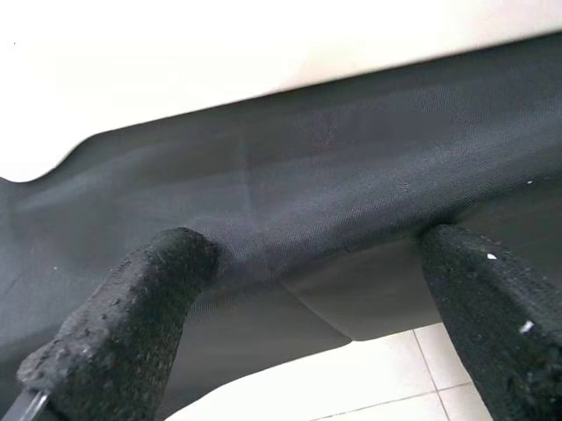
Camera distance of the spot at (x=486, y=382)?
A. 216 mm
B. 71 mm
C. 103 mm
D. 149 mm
B.
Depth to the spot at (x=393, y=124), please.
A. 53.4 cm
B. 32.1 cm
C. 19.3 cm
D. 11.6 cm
D.
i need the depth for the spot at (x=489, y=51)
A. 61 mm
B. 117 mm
B.
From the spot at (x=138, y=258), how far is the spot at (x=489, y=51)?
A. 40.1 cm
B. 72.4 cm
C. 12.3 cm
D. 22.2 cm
C.
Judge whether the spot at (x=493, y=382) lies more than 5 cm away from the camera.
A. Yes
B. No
A.
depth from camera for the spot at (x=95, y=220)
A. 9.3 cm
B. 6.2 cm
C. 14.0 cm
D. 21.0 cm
C.
